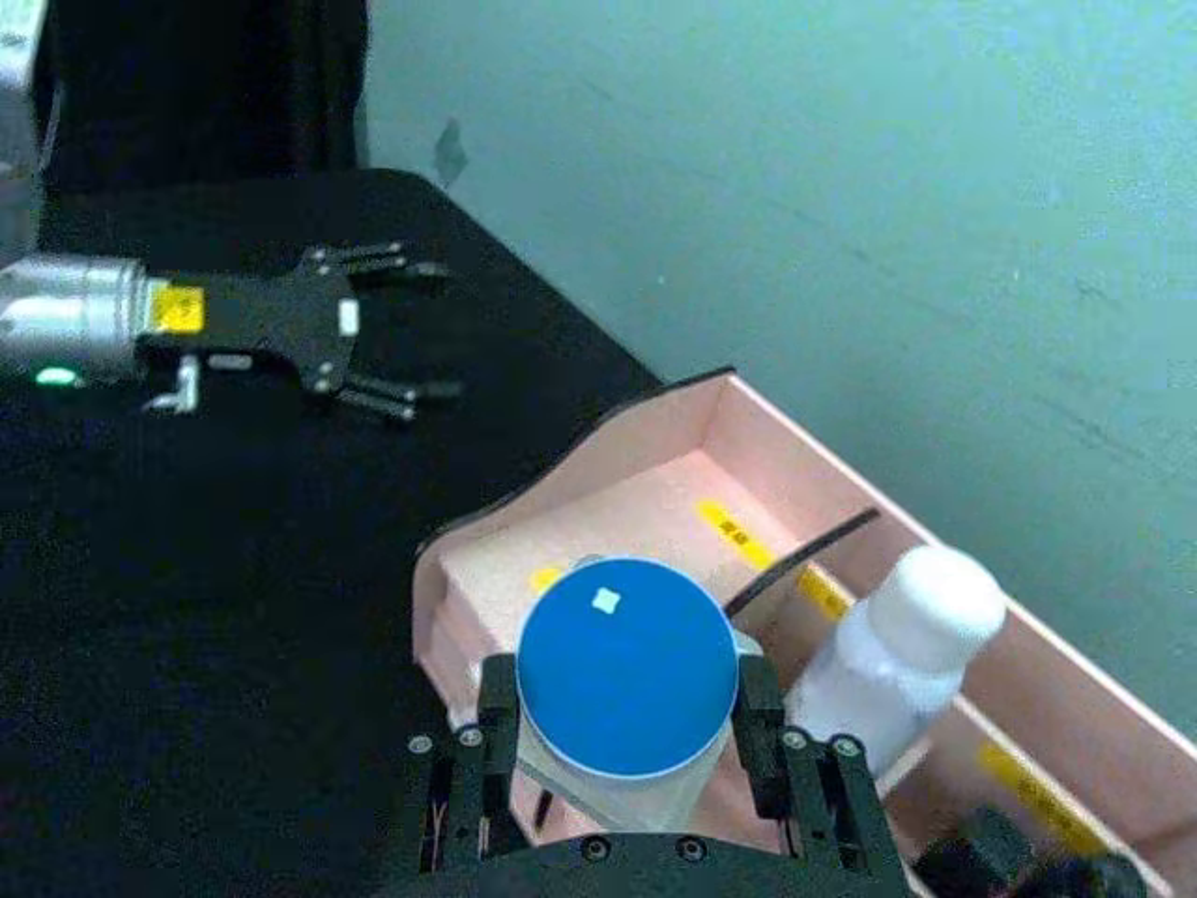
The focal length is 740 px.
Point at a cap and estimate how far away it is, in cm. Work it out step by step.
Pixel: (937, 608)
Endpoints: (895, 654), (978, 563)
Span in the image = √((978 - 895)² + (654 - 563)²) = 123 px
True span ≈ 4.0 cm
Distance = focal length × true span / span in the image = 740 × 4.0 / 123 = 24.1 cm
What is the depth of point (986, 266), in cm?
39.3
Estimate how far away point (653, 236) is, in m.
0.59
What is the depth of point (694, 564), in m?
0.37
